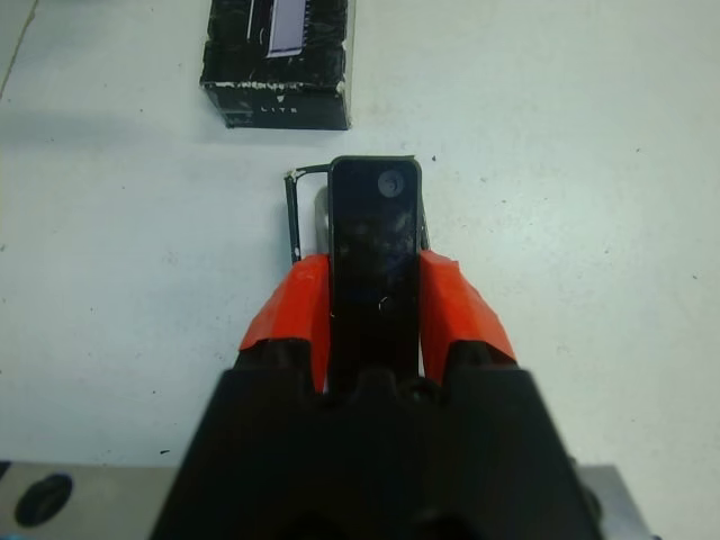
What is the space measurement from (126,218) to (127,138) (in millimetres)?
38

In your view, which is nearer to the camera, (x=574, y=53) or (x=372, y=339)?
(x=372, y=339)

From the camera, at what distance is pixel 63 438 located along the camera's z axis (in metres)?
0.13

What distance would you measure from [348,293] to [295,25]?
0.10 meters

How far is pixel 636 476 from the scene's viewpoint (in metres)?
0.12

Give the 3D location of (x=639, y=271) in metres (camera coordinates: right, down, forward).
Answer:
(0.109, -0.008, 0.136)

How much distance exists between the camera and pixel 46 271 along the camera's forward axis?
5.56 inches

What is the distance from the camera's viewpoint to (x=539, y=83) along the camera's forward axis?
0.15 metres

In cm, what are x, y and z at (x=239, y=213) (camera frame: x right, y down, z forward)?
(-5.6, -3.3, 14.3)

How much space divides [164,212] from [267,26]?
0.277 ft

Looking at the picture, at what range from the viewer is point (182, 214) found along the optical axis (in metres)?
0.14

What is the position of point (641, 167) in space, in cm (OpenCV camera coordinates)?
(11.6, -5.3, 14.2)

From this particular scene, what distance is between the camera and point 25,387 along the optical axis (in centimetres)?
13.5

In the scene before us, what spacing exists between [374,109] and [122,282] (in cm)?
13.1

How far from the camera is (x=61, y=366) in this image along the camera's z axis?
13.5 cm

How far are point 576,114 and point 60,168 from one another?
0.23 meters

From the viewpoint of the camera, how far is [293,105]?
13.1 centimetres

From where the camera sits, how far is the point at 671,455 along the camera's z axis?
12.6cm

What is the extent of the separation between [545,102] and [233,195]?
142mm

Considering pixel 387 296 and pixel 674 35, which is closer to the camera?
pixel 387 296

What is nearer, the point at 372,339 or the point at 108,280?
the point at 372,339
